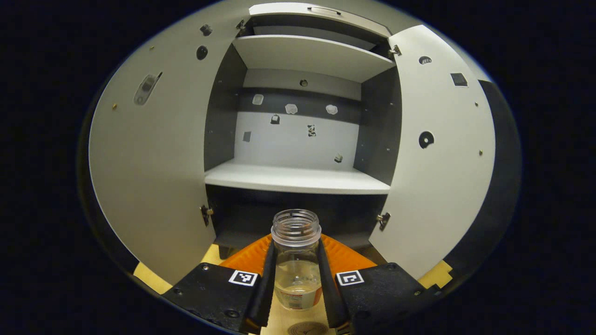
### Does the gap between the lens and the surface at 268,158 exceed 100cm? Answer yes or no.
no

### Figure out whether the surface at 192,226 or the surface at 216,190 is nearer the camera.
the surface at 192,226

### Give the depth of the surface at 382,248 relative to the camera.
approx. 28.5cm

